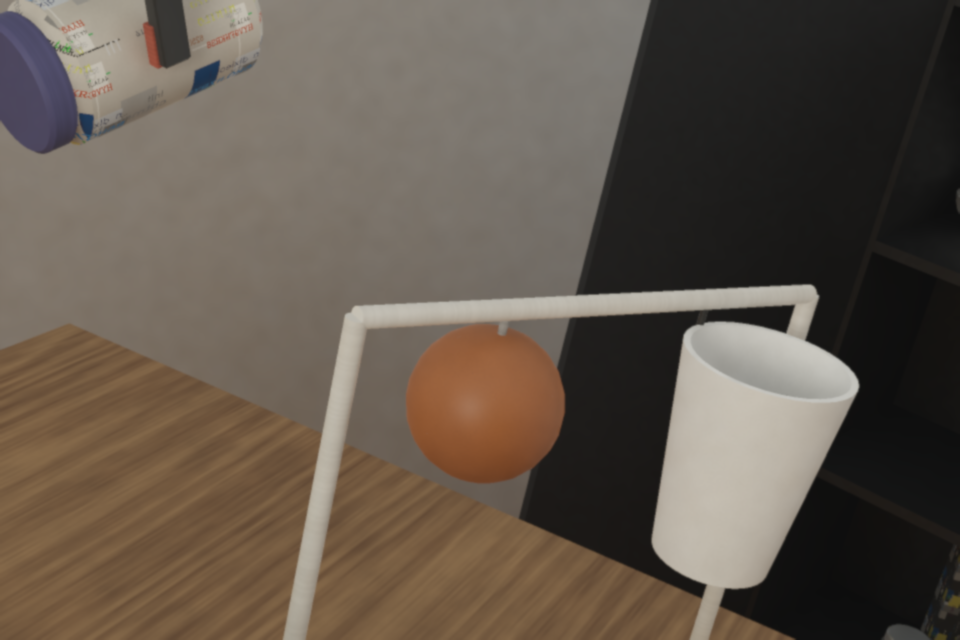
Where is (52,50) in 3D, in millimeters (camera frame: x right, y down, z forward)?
(-188, -119, 651)

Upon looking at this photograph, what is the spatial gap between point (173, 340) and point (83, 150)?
388 millimetres

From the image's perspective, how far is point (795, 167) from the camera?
1761 mm

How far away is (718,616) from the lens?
104.1 cm

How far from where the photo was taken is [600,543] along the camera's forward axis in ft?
6.210

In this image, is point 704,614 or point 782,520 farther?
point 704,614

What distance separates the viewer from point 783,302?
0.682 metres

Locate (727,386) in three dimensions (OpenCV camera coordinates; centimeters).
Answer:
(10.3, 2.8, 61.3)

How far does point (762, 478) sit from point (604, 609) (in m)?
0.416

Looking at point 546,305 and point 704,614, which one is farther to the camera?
point 704,614

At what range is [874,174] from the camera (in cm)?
182.2

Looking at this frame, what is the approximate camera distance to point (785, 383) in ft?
2.218

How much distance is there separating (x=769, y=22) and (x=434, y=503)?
2.644ft

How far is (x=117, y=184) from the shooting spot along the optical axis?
2580mm

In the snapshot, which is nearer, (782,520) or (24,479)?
(782,520)

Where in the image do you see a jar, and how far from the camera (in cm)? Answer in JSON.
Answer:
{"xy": [107, 66], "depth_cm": 66.3}

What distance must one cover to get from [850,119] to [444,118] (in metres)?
0.987

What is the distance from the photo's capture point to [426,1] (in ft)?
8.262
